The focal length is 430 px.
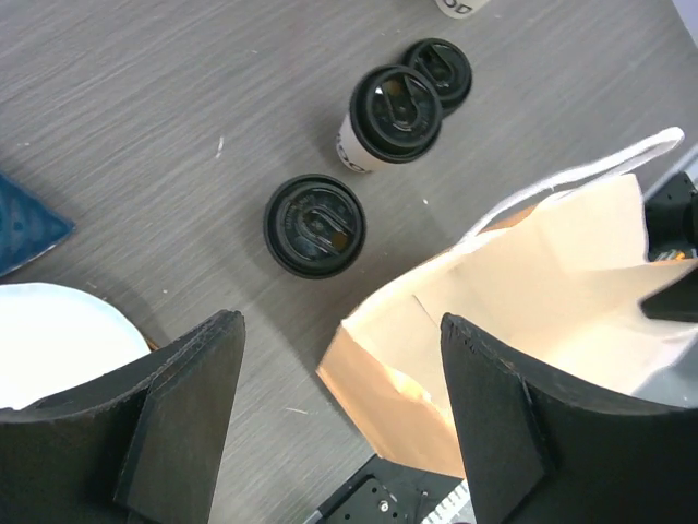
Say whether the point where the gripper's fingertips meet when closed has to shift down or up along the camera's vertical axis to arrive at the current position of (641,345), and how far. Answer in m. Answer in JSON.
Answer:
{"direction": "down", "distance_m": 0.033}

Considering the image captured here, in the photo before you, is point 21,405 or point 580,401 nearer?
point 580,401

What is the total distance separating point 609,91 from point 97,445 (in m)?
0.720

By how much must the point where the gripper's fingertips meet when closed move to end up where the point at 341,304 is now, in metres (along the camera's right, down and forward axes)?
(-0.006, 0.026, 0.333)

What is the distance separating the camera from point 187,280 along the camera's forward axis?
17.22 inches

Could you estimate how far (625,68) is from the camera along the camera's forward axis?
0.604m

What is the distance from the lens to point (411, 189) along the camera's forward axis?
0.508m

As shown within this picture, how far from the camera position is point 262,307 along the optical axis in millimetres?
458

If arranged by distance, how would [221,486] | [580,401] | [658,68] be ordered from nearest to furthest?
[580,401] < [221,486] < [658,68]

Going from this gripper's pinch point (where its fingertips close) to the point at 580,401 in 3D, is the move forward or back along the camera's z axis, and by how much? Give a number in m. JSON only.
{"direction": "back", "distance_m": 0.080}

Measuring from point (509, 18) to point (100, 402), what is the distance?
0.643 meters

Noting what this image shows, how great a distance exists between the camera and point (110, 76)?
0.422 meters

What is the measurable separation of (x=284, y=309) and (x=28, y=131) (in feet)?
0.977

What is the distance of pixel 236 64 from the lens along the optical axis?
45.6 centimetres

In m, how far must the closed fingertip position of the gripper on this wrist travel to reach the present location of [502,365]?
0.068

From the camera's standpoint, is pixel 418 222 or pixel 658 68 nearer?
pixel 418 222

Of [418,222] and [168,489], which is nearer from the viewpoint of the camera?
[168,489]

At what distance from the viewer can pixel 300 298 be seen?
46.9 cm

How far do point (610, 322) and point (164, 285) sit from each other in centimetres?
39.4

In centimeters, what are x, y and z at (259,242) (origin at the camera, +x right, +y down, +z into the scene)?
(-9.7, -2.3, 45.8)

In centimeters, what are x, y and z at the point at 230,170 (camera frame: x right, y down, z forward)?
(-12.6, -9.9, 45.2)

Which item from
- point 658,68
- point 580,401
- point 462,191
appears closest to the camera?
point 580,401

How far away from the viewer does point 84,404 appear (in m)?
0.067

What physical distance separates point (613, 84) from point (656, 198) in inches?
6.78

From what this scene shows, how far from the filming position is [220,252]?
447 mm

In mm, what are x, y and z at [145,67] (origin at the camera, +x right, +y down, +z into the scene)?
(-208, -200, 431)

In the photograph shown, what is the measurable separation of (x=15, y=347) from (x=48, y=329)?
30 mm
